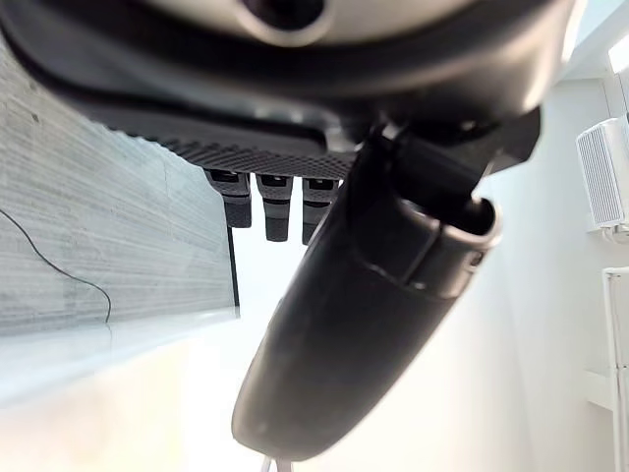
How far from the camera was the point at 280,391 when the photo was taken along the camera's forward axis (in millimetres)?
68

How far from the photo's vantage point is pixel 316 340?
61mm

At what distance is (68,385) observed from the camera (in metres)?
0.126

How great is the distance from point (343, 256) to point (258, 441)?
5.5cm

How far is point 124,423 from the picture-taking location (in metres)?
0.145

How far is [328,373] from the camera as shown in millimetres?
64

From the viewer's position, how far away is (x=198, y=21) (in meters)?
0.041

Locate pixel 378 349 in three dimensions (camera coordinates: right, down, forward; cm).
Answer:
(1.0, 2.1, 6.1)

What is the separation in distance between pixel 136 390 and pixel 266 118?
0.171m

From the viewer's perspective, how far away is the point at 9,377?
14.0cm

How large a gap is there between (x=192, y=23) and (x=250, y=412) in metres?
0.079

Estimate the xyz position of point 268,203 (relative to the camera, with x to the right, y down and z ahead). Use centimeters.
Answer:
(-3.0, -2.3, 15.0)

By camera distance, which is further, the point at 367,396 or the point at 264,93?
the point at 367,396

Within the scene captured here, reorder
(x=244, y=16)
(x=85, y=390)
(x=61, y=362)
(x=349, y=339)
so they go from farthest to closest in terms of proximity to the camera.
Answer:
(x=61, y=362), (x=85, y=390), (x=349, y=339), (x=244, y=16)

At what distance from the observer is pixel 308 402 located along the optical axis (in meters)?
0.068

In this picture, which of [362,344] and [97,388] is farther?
[97,388]

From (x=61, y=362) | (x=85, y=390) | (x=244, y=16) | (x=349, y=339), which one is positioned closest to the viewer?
(x=244, y=16)

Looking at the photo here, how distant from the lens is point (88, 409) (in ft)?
0.429

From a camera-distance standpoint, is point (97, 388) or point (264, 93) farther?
point (97, 388)

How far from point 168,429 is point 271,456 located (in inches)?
5.06

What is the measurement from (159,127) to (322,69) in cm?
3.2

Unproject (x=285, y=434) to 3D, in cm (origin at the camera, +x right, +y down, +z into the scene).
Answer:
(-1.0, 4.5, 7.3)
